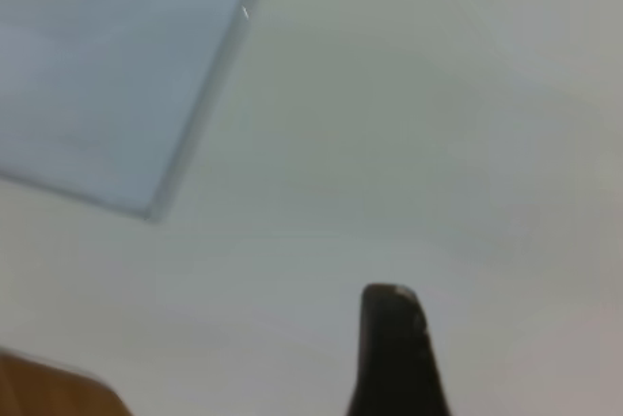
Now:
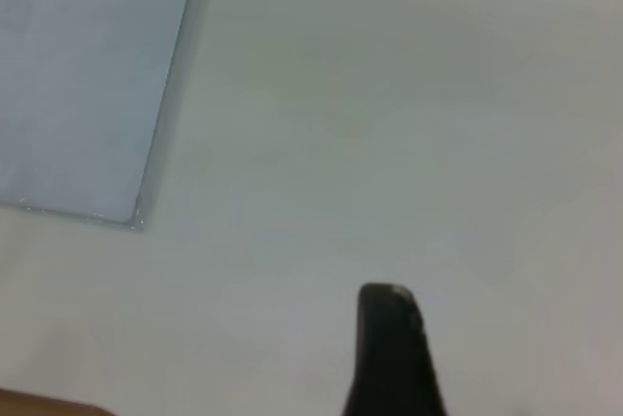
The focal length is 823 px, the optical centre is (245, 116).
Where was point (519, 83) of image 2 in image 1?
[506, 142]
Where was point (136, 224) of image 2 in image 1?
[152, 216]
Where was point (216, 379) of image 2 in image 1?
[206, 362]
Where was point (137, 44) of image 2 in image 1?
[175, 67]
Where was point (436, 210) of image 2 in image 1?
[423, 238]
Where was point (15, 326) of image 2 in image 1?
[27, 292]
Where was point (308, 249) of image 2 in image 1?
[304, 258]
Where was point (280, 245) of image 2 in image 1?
[279, 251]
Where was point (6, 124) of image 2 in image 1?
[48, 118]
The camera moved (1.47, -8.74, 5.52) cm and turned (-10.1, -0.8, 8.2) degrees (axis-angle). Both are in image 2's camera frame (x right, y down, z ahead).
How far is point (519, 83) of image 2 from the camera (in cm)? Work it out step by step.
Match in image 1: (506, 142)
Lens distortion: small
Corrected for the turn = (506, 142) rotated by (10.1, 0.8, -8.2) degrees = (513, -43)
Parallax in y = -43 - 83 = -126 px
Pixels from centre = -43 - 116 = -159 px
Depth = (focal length * move down - pixels from centre * move ahead) / parallax = (823 * (-8.74) - (-159) * 5.52) / (-126) = (-7193.02 - (-877.68)) / (-126) = -6315.34 / (-126) = 50.1 cm
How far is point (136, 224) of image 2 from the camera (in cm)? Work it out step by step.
Match in image 1: (152, 216)
Lens distortion: small
Corrected for the turn = (152, 216) rotated by (10.1, 0.8, -8.2) degrees = (169, 82)
Parallax in y = 82 - 224 = -142 px
Pixels from centre = 82 - 116 = -34 px
Depth = (focal length * move down - pixels from centre * move ahead) / parallax = (823 * (-8.74) - (-34) * 5.52) / (-142) = (-7193.02 - (-187.68)) / (-142) = -7005.34 / (-142) = 49.3 cm
